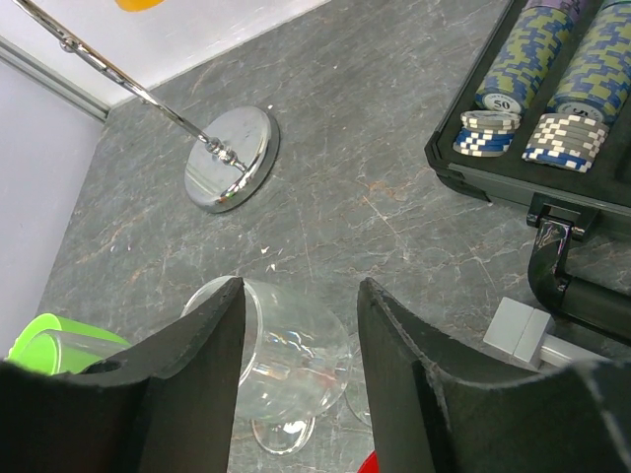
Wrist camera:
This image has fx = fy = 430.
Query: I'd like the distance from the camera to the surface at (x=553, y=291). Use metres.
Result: 0.266
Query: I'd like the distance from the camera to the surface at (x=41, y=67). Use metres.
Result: 0.801
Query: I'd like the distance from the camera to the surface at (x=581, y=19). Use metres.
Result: 0.288
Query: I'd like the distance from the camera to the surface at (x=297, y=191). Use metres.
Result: 0.459
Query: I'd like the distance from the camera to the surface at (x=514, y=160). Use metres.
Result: 0.280
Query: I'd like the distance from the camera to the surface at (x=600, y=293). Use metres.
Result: 0.251
